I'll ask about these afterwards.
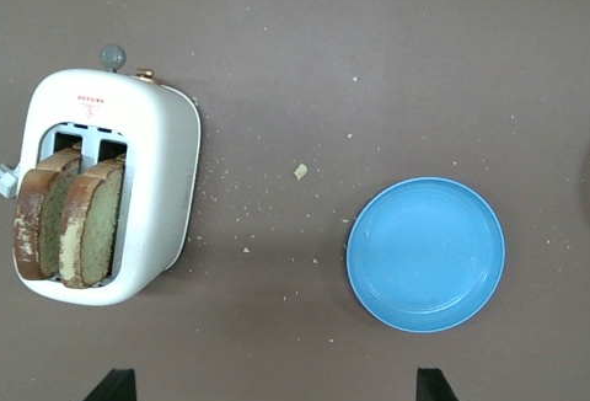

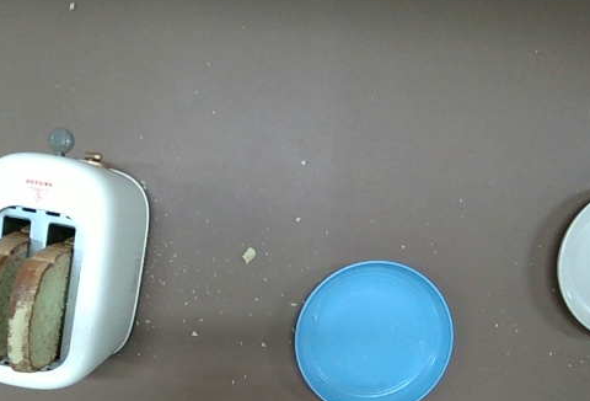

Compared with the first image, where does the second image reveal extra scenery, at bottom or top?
top
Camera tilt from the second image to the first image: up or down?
down
